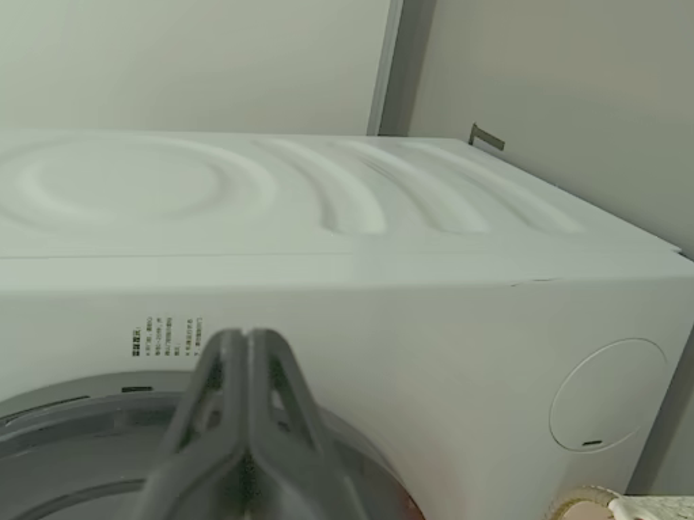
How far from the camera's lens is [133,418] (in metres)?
0.289

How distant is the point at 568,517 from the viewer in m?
0.467

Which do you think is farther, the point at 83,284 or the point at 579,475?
the point at 579,475

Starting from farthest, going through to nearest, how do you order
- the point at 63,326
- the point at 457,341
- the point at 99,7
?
the point at 99,7
the point at 457,341
the point at 63,326

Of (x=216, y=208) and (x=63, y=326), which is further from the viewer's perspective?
(x=216, y=208)

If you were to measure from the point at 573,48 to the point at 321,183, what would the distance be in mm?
249

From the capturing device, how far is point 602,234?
1.473 feet

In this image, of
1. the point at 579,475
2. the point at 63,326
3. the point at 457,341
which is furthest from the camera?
the point at 579,475

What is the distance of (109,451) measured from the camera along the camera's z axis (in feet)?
0.955

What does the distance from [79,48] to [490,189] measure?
0.441 meters

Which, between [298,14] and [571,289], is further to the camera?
[298,14]

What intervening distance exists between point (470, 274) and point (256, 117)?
0.471 meters

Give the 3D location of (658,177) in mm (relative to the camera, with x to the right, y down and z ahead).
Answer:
(204, -54, 491)

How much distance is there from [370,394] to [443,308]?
0.197ft

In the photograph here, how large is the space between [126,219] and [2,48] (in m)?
0.392

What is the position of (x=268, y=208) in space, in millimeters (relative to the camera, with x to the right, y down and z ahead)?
(-47, -30, 398)

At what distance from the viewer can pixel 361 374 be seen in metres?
0.356

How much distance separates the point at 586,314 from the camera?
39.7 centimetres

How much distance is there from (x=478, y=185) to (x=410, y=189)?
0.062 metres

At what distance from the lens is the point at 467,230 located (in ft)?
1.381

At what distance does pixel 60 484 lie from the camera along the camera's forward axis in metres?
0.291

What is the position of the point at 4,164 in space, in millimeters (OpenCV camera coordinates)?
(-223, -63, 409)

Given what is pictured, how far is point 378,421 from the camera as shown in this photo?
0.377 m
